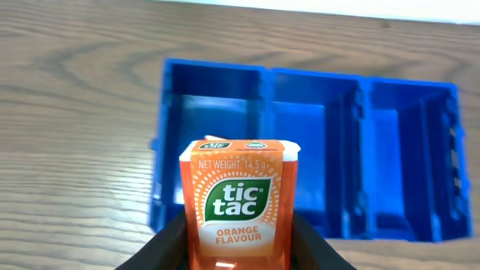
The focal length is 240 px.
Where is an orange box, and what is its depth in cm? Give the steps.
Pixel: (238, 172)
Edges: (184, 205), (292, 205)
Apparent span = 292 - 184 = 108 px
Real span ~ 3.5 cm
Distance = focal length * real span / apparent span = 240 * 3.5 / 108 = 7.8 cm
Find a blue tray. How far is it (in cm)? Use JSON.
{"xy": [392, 169], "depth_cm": 31.0}
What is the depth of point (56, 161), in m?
0.284
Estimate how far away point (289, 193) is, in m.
0.078
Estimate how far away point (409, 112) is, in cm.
29.6
